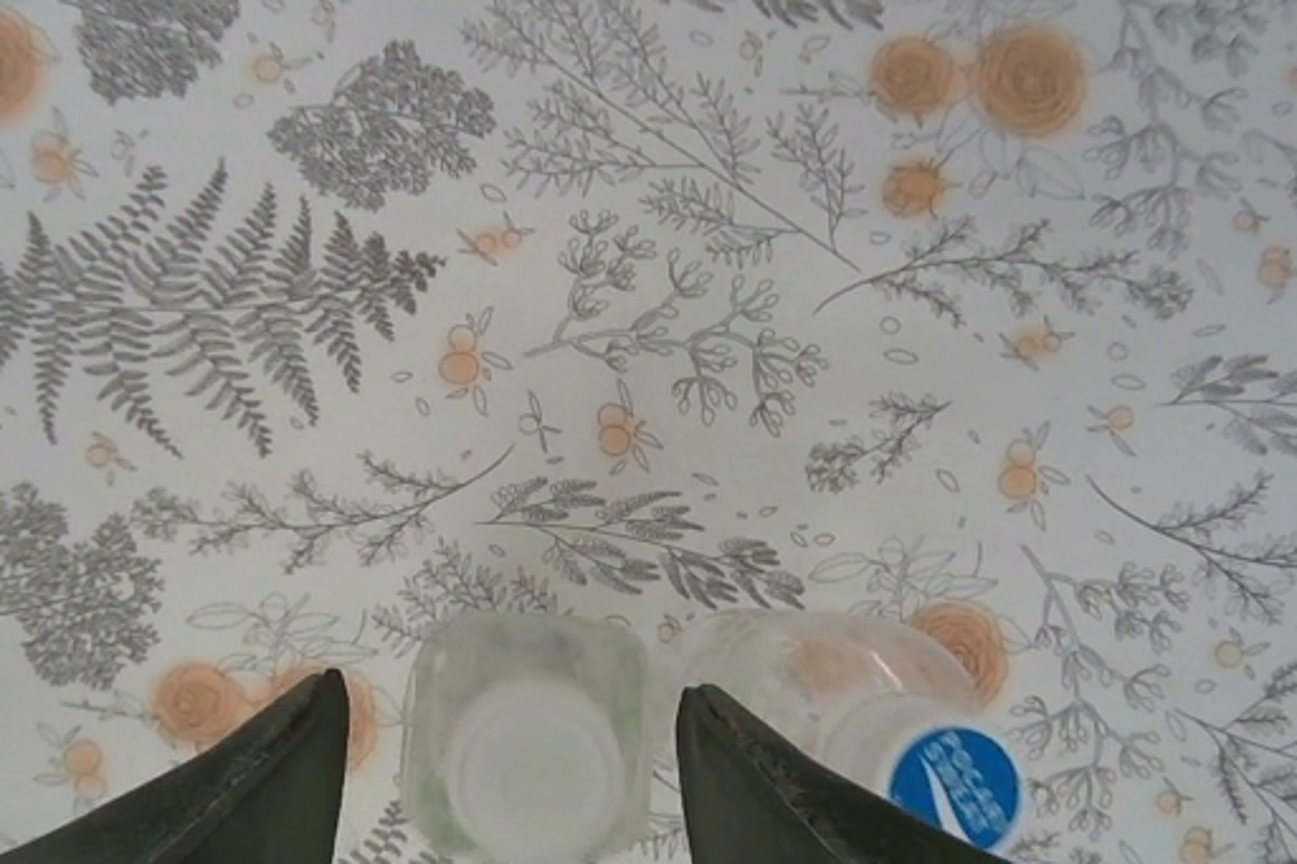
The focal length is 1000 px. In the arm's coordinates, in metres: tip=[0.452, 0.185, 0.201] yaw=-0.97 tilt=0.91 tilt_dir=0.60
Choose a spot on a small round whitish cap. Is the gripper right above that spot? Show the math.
Small round whitish cap: at (530, 758)
Spot straight below the gripper: (512, 684)
Offset right in the image: about 0.003 m
Offset up in the image: about -0.013 m
Image right, in the arm's axes = (cos(yaw), sin(yaw)) = (cos(-0.97), sin(-0.97)) = (0.565, -0.825)
Image up, in the arm's axes = (-sin(yaw), cos(yaw)) = (0.825, 0.565)
Move = offset right * image right + offset up * image up = 0.003 * (0.565, -0.825) + (-0.013) * (0.825, 0.565) = (-0.009, -0.010) m
New position = tip + move = (0.452, 0.185) + (-0.009, -0.010) = (0.443, 0.175) m
Distance to move = sqrt((-0.009)^2 + (-0.010)^2) = 0.013 m
Lined up (within 0.02 m)? 0.013 < 0.02, so yes
